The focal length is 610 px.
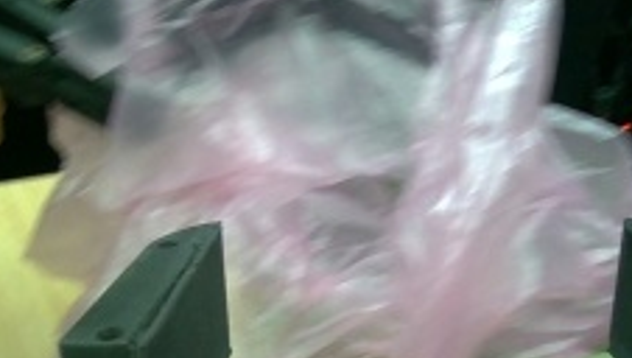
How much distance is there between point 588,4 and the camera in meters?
1.463

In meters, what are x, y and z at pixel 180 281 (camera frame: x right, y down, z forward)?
(-0.018, 0.014, 0.081)

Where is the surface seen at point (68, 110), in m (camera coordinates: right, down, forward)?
(-0.090, -0.025, 0.231)

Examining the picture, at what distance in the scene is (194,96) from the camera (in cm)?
21.5

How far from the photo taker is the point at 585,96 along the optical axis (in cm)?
163.2

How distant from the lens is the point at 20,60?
0.222 m

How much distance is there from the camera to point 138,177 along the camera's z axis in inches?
8.51

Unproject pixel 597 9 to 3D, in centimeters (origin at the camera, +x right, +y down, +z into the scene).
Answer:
(68.8, -41.4, 145.6)

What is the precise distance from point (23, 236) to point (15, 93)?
13.34 inches

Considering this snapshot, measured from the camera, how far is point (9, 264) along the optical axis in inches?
19.40

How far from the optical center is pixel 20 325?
436 mm

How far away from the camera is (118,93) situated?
21.9cm

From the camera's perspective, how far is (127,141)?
218mm
